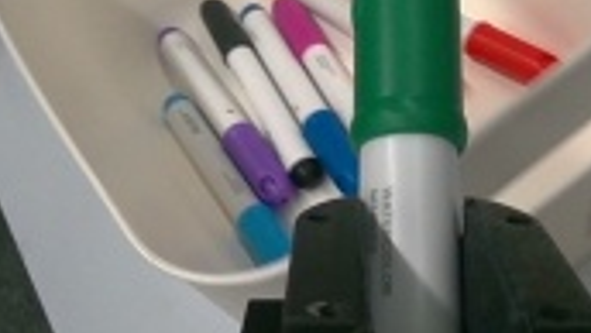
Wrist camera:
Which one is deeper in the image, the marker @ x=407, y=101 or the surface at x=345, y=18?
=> The surface at x=345, y=18.
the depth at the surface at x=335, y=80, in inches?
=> 13.7 inches.
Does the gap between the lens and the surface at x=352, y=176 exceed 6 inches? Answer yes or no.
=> Yes.
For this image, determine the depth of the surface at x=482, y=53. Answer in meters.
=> 0.333 meters.
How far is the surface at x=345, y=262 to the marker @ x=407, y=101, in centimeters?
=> 2.8 centimeters.
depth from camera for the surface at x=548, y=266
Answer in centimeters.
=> 8.1 centimeters.
